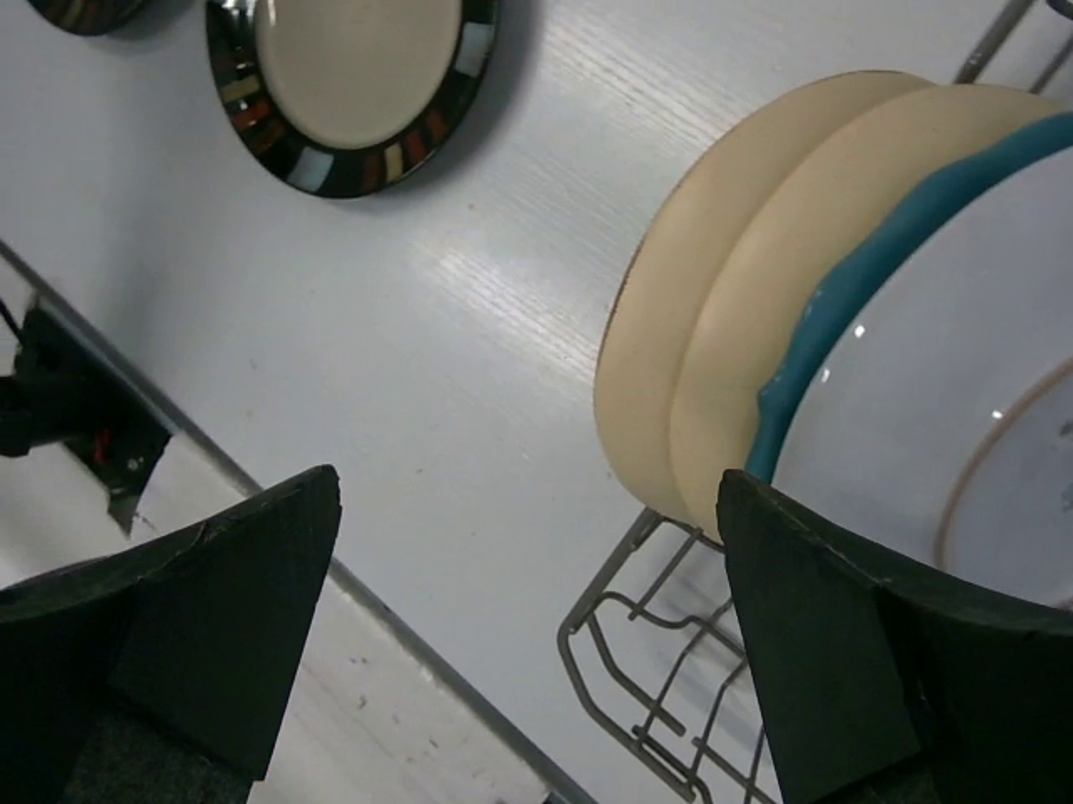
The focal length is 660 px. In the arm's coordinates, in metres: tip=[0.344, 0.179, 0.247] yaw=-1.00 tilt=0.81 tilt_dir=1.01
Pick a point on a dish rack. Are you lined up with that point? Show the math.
Dish rack: pixel (694, 762)
Going straight down, the gripper lands at: (649, 409)
Error right in the picture: about 0.008 m
Error up in the picture: about -0.193 m
Picture right, in the arm's axes = (cos(yaw), sin(yaw)) = (cos(-1.00), sin(-1.00)) = (0.540, -0.841)
Picture up, in the arm's axes = (-sin(yaw), cos(yaw)) = (0.841, 0.540)
Move = error right * picture right + error up * picture up = 0.008 * (0.540, -0.841) + (-0.193) * (0.841, 0.540) = (-0.158, -0.111) m
New position = tip + move = (0.344, 0.179) + (-0.158, -0.111) = (0.186, 0.068) m
Distance to move = sqrt((-0.158)^2 + (-0.111)^2) = 0.193 m
Lined up (within 0.02 m)? 0.193 >= 0.02, so no
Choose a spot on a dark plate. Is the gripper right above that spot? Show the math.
Dark plate: pixel (326, 171)
Going straight down, the gripper lands at: (649, 409)
Error right in the picture: about -0.249 m
Error up in the picture: about 0.118 m
Picture right, in the arm's axes = (cos(yaw), sin(yaw)) = (cos(-1.00), sin(-1.00)) = (0.540, -0.841)
Picture up, in the arm's axes = (-sin(yaw), cos(yaw)) = (0.841, 0.540)
Move = error right * picture right + error up * picture up = -0.249 * (0.540, -0.841) + 0.118 * (0.841, 0.540) = (-0.035, 0.273) m
New position = tip + move = (0.344, 0.179) + (-0.035, 0.273) = (0.309, 0.452) m
Distance to move = sqrt((-0.035)^2 + 0.273^2) = 0.275 m
Lined up (within 0.02 m)? 0.275 >= 0.02, so no
